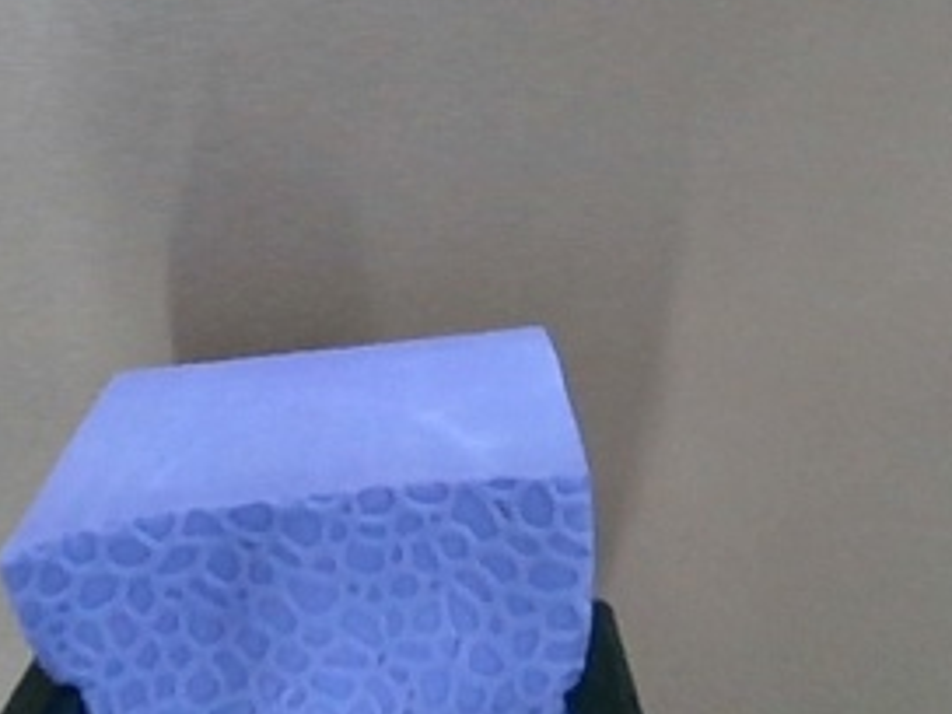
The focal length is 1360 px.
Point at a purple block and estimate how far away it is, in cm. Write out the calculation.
Location: (302, 572)
Edge pixels: (47, 668), (579, 668)
Size in pixels = 579 - 47 = 532 px
Actual size: about 5.1 cm
Distance from the camera = focal length * actual size / size in pixels = 1360 * 5.1 / 532 = 13.0 cm
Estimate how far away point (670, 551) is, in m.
0.215
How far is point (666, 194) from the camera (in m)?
0.212
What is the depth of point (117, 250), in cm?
20.6
